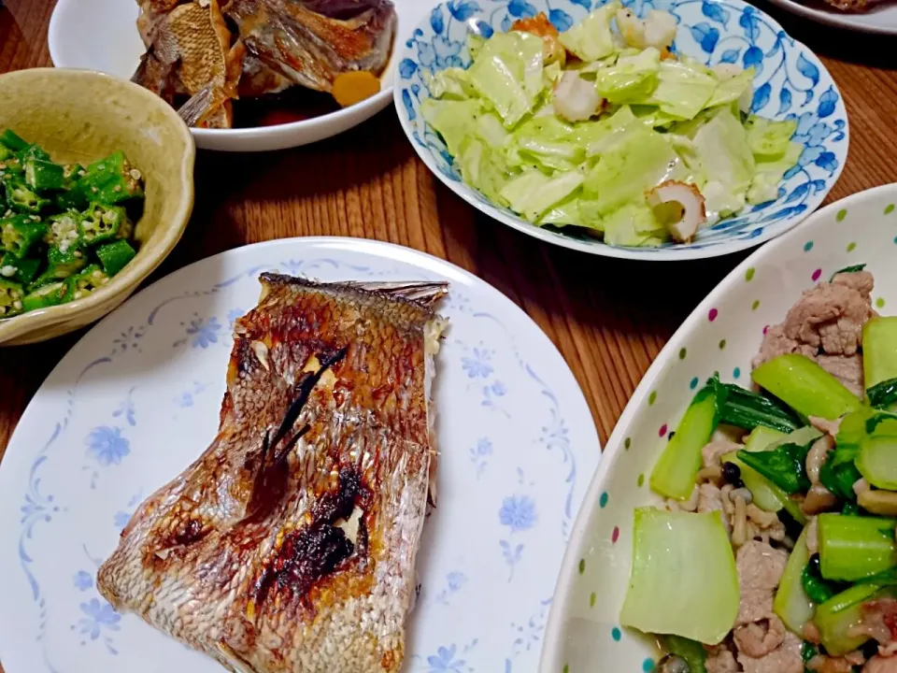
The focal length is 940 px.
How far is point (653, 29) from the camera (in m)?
0.496
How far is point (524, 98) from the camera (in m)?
0.486
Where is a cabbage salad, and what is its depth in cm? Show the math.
Position in the image: (607, 128)
Edge pixels: (431, 94), (795, 162)
Size in the image = √((795 - 431)² + (162 - 94)²) = 370 px
Actual size ≈ 18.7 cm
Depth = focal length · actual size / size in the image = 940 · 18.7 / 370 = 47.5 cm
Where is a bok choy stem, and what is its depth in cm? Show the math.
Position in the image: (686, 448)
Edge pixels: (665, 495), (712, 387)
Size in the image = √((712 - 665)² + (495 - 387)²) = 118 px
Actual size ≈ 4.5 cm
Depth = focal length · actual size / size in the image = 940 · 4.5 / 118 = 35.8 cm
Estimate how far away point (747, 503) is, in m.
0.353
